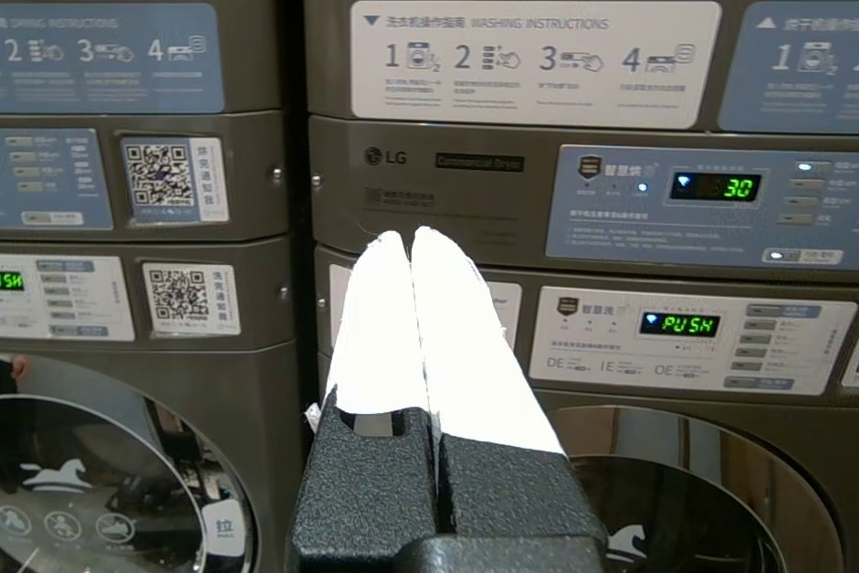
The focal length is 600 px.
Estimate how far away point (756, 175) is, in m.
0.497
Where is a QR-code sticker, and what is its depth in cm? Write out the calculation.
Position in the image: (189, 287)
Edge pixels: (149, 299), (237, 298)
Span in the image = sqrt((237 - 149)^2 + (299 - 298)^2) = 88 px
Physical span: about 9.7 cm
Distance = focal length * physical span / span in the image = 600 * 9.7 / 88 = 66.1 cm
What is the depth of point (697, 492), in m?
0.661
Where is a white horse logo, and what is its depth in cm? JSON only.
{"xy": [51, 479], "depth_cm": 80.1}
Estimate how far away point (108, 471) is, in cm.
78.6
